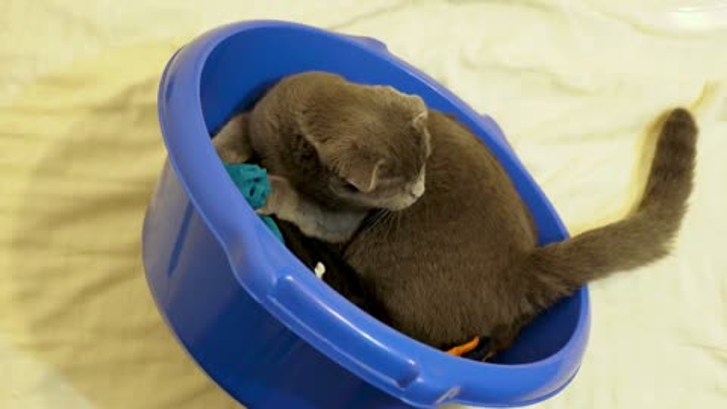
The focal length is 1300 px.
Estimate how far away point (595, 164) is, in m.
1.255
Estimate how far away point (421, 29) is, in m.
1.280
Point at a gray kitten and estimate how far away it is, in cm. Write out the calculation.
Location: (455, 218)
Edges: (218, 146), (664, 255)
Size in pixels = √((664 - 218)² + (255 - 146)²) = 459 px
Physical size ≈ 36.0 cm
Depth = focal length · physical size / size in pixels = 1300 · 36.0 / 459 = 102.0 cm
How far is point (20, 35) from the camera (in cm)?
118.6
